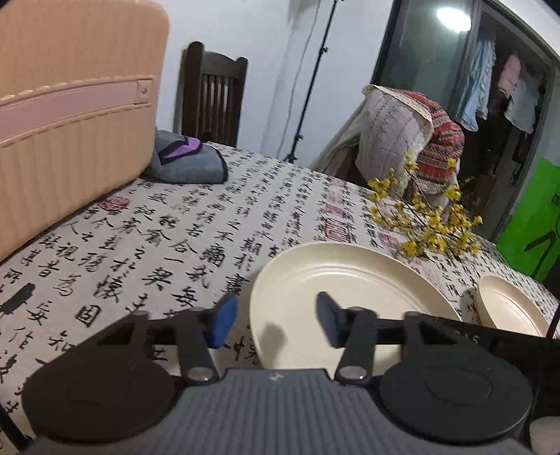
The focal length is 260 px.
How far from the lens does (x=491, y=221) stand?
2.74m

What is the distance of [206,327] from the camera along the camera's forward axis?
3.51 inches

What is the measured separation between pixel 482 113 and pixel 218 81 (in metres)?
2.51

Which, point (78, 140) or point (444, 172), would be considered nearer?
point (78, 140)

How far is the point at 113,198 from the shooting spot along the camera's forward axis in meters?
0.27

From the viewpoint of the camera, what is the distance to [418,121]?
77.9 cm

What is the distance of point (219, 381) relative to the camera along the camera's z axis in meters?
0.06

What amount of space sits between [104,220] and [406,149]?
2.811 feet

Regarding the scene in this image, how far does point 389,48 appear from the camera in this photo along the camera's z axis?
1.37 m

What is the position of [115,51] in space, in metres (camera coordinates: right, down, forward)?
(-0.159, -0.176, 0.169)

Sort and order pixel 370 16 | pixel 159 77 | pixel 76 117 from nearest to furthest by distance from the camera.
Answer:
pixel 76 117 < pixel 159 77 < pixel 370 16

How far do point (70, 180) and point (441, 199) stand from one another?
123.1 centimetres

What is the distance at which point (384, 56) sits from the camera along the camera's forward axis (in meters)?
1.40

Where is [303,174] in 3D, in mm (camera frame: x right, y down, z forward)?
(47, -111, 495)

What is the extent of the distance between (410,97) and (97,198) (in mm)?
1055

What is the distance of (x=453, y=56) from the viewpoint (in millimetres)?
1295

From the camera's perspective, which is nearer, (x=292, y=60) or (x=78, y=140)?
(x=78, y=140)
